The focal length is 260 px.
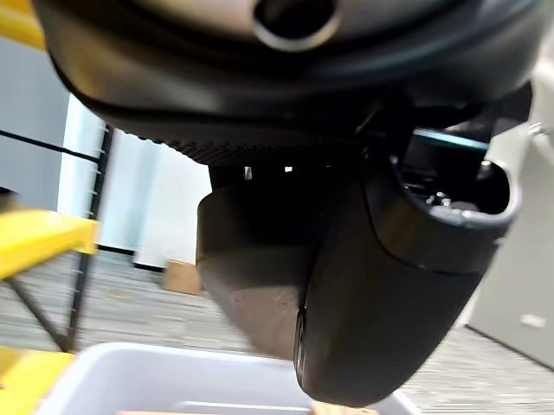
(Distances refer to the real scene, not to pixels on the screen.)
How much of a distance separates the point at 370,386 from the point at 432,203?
0.07 meters

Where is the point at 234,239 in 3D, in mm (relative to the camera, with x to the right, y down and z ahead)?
(-21, 8, 102)

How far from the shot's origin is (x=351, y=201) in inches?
2.69

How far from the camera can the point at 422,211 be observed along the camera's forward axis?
56 mm

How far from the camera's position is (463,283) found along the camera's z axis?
0.06 metres

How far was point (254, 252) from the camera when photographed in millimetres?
98

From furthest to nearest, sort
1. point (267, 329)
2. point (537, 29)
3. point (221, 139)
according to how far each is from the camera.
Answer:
point (267, 329) > point (221, 139) > point (537, 29)

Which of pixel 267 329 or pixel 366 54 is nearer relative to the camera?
pixel 366 54

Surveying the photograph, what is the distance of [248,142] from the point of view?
6.1 centimetres

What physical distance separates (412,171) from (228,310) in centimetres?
9.6

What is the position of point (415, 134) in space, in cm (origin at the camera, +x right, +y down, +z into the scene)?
(2.9, -2.0, 6.1)

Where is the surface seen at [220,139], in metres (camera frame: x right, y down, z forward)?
(-0.016, -0.019, 0.061)

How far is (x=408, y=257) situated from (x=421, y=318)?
2.2 centimetres

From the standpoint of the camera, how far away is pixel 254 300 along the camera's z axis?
0.367 feet

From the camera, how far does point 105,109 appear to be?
55 millimetres

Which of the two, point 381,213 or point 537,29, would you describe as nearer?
point 537,29

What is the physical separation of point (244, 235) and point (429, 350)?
0.07m

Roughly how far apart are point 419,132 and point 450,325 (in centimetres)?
5.3

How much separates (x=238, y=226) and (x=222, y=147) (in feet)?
0.11

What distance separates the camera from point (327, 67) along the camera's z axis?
0.05 metres

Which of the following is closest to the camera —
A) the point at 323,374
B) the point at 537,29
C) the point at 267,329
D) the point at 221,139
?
the point at 537,29

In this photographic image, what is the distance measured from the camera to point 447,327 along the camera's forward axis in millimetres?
74

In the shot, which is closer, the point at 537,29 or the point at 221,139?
the point at 537,29
